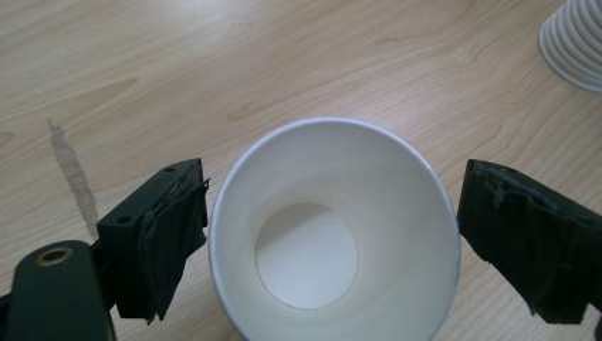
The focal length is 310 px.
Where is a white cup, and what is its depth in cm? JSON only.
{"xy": [305, 283], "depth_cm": 14.8}
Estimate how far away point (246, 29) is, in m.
0.207
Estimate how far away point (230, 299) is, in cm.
7.7
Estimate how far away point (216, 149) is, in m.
0.176
